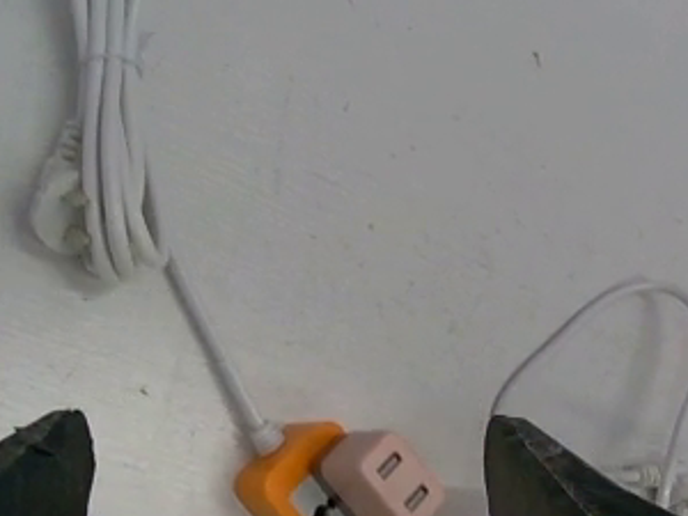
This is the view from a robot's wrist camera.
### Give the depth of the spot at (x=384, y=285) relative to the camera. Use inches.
18.3 inches.

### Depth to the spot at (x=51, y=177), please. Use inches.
15.1 inches.

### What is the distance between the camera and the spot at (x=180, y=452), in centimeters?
39.4 centimeters.

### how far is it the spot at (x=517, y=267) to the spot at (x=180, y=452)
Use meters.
0.220 meters.

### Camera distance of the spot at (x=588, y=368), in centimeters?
51.9 centimeters.

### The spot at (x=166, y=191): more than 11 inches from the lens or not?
Yes.

